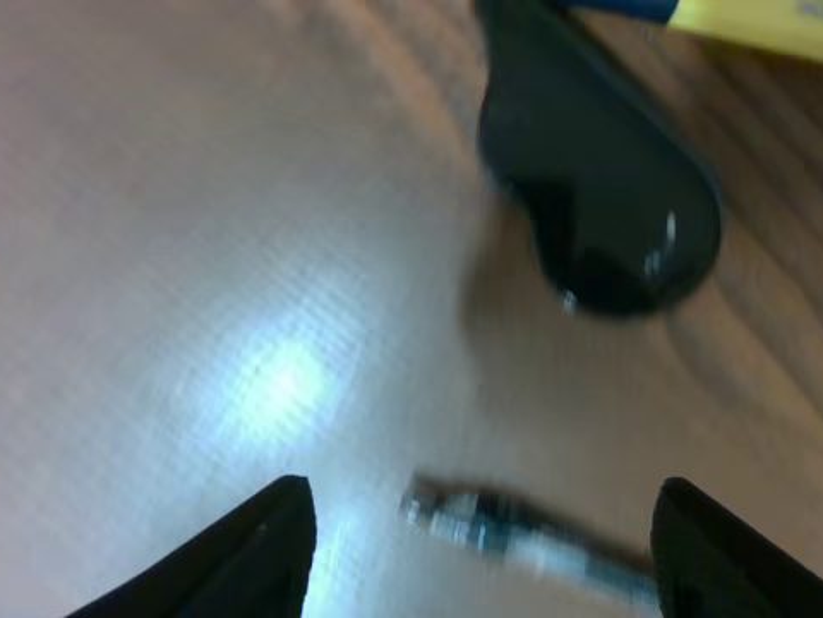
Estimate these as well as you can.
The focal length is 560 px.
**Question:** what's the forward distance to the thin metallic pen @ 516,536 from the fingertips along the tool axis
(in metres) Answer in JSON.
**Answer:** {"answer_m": 0.048}

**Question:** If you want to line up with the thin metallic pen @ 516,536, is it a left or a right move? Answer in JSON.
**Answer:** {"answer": "right"}

